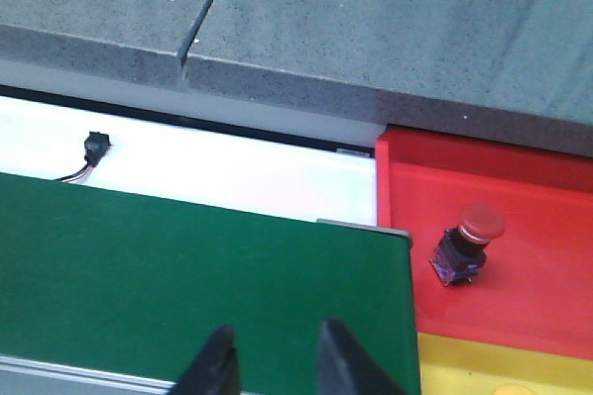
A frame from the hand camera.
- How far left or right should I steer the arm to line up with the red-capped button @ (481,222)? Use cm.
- Right by 16.4 centimeters.
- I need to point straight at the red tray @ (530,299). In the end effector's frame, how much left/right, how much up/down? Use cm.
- Right by 22.6 centimeters, then down by 14.1 centimeters.
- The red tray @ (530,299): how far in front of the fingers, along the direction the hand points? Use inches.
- About 11.1 inches.
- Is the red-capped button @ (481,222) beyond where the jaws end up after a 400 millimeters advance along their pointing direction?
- No.
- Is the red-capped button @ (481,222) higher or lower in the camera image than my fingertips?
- Higher.
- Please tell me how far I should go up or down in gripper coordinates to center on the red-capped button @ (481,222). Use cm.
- Down by 6.2 centimeters.
